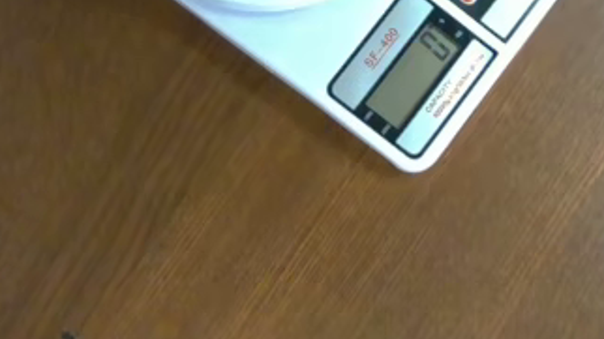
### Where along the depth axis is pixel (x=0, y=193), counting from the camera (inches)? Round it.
approx. 13 in

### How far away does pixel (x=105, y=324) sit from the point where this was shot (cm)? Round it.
approx. 31 cm

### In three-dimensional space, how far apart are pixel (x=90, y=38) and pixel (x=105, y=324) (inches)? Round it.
approx. 6 in

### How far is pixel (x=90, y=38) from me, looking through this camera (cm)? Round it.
approx. 33 cm

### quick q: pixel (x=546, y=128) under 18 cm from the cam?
no

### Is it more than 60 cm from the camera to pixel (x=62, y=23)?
no

